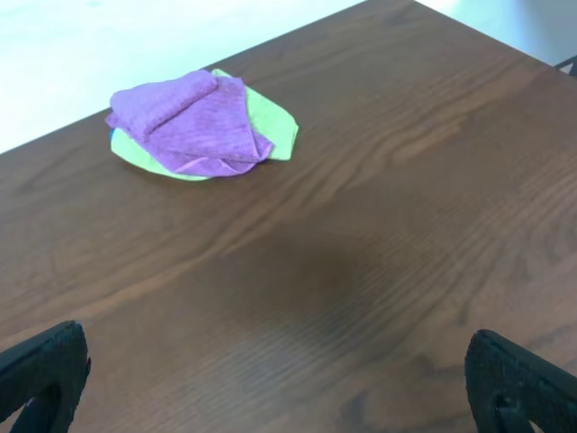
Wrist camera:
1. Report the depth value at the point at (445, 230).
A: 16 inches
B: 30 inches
A
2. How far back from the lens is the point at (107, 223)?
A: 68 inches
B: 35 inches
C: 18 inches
C
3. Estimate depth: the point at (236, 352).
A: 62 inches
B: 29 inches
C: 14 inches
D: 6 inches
C
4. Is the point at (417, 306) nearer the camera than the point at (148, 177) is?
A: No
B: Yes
B
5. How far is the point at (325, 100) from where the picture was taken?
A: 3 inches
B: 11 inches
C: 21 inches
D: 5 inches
C
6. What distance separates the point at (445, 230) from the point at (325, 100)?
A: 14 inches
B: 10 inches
B
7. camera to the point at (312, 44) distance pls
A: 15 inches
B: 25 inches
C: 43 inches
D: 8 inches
B
